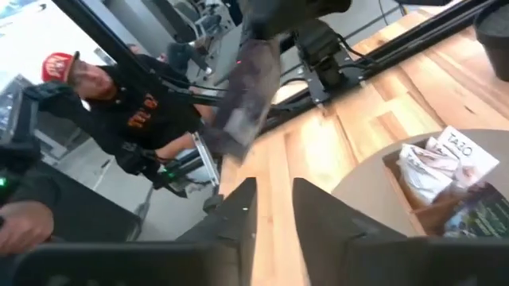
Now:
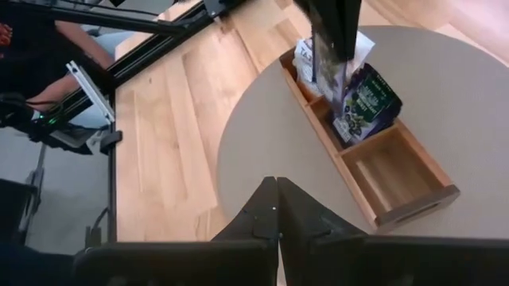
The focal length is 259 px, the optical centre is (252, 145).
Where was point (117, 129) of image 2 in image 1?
[219, 192]
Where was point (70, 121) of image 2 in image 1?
[184, 175]
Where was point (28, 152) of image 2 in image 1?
[140, 188]
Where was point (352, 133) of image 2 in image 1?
hidden
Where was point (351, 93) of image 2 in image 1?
[467, 209]
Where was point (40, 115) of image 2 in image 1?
[164, 169]
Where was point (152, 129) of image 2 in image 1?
hidden
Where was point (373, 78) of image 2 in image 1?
[497, 200]
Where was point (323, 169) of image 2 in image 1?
out of view
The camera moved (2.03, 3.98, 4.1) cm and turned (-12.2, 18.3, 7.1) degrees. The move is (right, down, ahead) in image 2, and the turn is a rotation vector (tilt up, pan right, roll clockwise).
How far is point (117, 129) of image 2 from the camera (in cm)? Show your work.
In image 1: (219, 192)
Lens distortion: small
Corrected for the turn = (219, 192) rotated by (12.2, -18.3, -7.1) degrees = (133, 147)
Parallax in y = 147 - 129 = 18 px
Pixels from centre = 147 - 145 = 2 px
Depth = (focal length * move down - pixels from centre * move ahead) / parallax = (259 * 3.98 - 2 * 4.1) / 18 = (1030.82 - 8.2) / 18 = 1022.62 / 18 = 56.8 cm
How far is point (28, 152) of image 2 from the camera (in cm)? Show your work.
In image 1: (140, 188)
Lens distortion: small
Corrected for the turn = (140, 188) rotated by (12.2, -18.3, -7.1) degrees = (30, 157)
Parallax in y = 157 - 152 = 5 px, too small to triangulate
Depth ≈ 252.9 cm
